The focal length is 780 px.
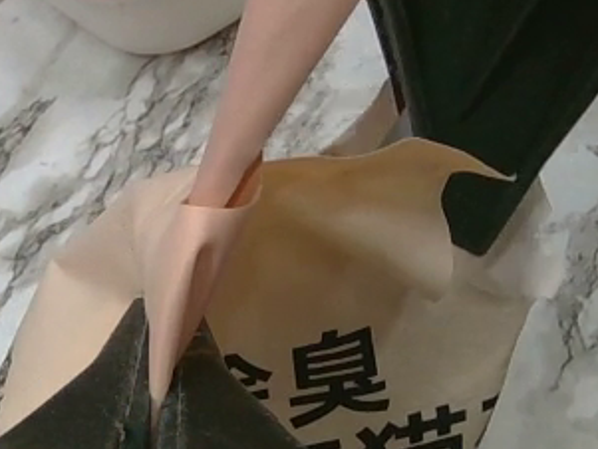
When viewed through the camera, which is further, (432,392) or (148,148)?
(148,148)

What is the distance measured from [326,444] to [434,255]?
56 millimetres

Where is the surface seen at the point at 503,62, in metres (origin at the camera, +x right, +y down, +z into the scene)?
(0.048, -0.039, 0.194)

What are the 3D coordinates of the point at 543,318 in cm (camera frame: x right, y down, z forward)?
(10.7, 4.2, 36.0)

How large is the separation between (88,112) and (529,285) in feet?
1.069

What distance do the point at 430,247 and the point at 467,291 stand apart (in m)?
0.025

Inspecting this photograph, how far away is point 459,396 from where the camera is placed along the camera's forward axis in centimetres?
19.1

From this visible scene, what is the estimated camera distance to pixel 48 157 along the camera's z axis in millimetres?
436

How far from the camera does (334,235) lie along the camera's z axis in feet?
0.508

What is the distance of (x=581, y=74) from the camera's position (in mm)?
192

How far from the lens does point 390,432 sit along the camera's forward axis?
190mm

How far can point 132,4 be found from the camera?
39.8 cm

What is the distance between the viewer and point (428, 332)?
179 millimetres

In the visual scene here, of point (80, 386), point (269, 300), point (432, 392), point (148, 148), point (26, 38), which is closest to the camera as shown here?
point (80, 386)

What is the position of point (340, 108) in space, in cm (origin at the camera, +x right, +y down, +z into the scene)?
(2.2, -6.3, 43.1)

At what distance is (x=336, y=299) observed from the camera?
16.5cm

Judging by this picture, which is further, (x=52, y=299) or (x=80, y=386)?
(x=52, y=299)

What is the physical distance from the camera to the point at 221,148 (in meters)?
0.100

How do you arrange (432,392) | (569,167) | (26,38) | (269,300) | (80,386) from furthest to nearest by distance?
(26,38)
(569,167)
(432,392)
(269,300)
(80,386)

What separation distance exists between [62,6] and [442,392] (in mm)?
357

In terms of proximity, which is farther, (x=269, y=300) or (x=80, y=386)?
(x=269, y=300)

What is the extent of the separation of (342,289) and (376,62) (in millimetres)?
301
